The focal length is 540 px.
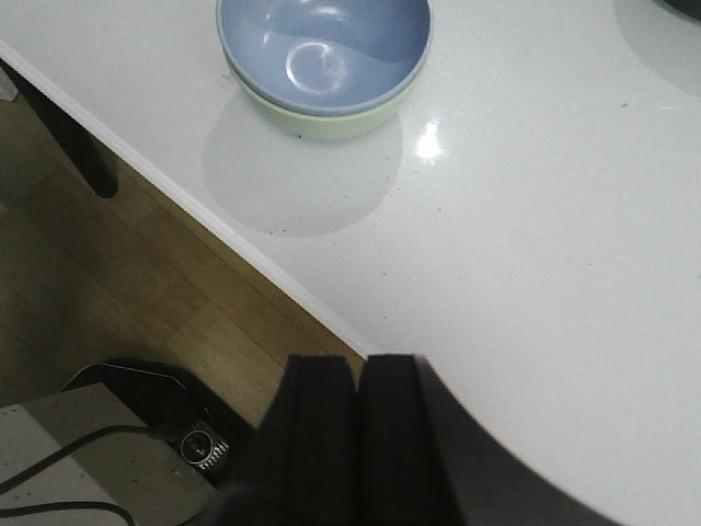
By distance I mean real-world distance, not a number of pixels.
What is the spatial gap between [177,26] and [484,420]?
0.362m

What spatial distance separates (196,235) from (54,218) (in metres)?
0.335

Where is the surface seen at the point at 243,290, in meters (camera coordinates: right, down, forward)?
(-0.231, 0.091, 1.207)

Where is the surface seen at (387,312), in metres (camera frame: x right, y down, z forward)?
(0.026, 0.040, 0.344)

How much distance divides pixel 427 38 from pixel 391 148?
80 millimetres

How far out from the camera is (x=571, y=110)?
404 mm

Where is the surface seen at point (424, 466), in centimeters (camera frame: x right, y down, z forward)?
(1.2, 3.2, 8.1)

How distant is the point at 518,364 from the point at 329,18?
0.895 ft

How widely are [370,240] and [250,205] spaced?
0.281ft

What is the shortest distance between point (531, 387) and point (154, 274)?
1.043m

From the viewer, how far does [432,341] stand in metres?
0.338

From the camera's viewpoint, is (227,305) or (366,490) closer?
(366,490)

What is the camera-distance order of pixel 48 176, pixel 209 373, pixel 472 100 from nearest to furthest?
pixel 472 100 → pixel 209 373 → pixel 48 176

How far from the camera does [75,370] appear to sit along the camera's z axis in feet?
3.747

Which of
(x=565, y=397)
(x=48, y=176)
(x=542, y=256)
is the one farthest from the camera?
(x=48, y=176)

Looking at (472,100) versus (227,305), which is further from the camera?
(227,305)

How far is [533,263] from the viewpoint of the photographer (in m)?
0.359

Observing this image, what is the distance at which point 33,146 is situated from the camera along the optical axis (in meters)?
1.333

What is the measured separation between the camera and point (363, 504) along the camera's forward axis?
0.243 ft

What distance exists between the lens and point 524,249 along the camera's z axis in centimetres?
36.2

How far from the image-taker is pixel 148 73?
40.6cm

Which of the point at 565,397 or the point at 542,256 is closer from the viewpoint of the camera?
the point at 565,397

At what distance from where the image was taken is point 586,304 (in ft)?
1.146
